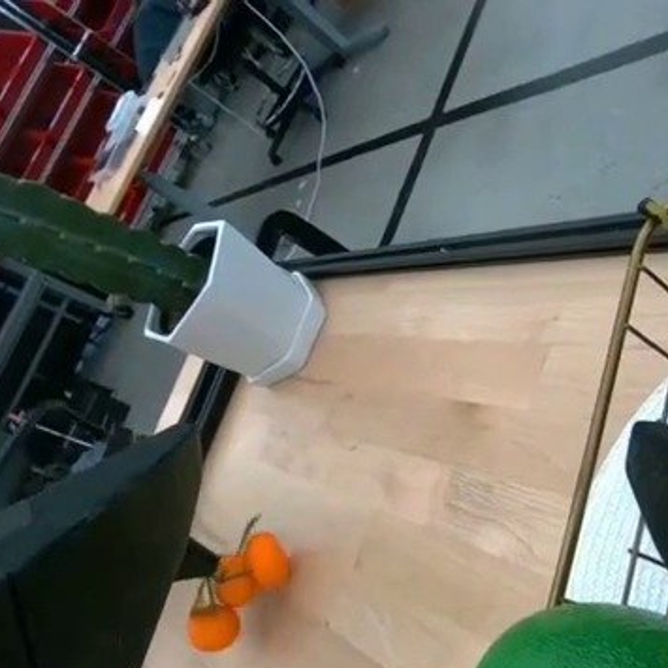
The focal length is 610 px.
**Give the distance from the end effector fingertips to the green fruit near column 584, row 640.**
About 88 mm straight-line.

